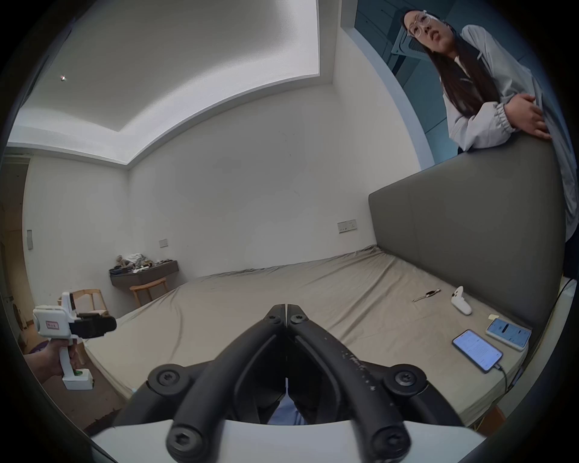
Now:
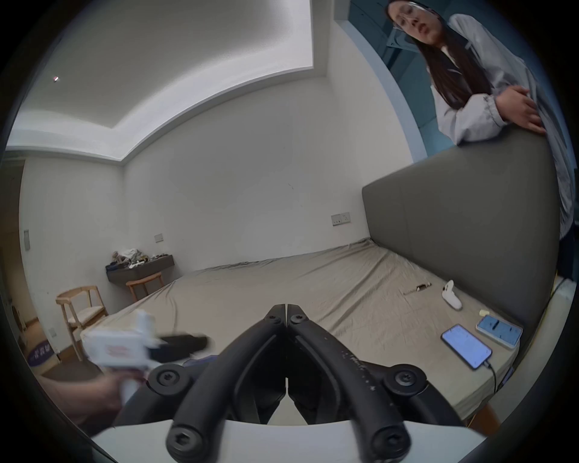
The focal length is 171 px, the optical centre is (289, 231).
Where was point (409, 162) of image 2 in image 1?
[417, 169]
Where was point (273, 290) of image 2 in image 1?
[280, 297]
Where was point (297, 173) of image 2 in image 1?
[304, 180]
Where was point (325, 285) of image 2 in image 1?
[333, 293]
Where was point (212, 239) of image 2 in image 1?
[218, 245]
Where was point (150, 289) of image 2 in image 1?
[154, 294]
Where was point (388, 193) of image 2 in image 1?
[395, 200]
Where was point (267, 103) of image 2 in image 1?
[274, 110]
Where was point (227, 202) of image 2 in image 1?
[233, 208]
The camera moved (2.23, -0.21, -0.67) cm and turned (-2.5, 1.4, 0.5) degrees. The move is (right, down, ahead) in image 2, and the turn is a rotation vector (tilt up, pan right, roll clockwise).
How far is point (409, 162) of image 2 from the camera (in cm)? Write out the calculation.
Same point in image 1: (417, 169)
Lens distortion: too large to triangulate
Estimated depth ≈ 69.2 cm
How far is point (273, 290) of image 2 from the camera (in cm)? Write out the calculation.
Same point in image 1: (280, 297)
Lens distortion: small
With the camera's turn undone = (280, 297) rotated by (2.5, -1.4, -0.5) degrees = (277, 289)
Parallax in x = 277 − 273 = 4 px, too small to triangulate
Estimated depth ≈ 91.7 cm
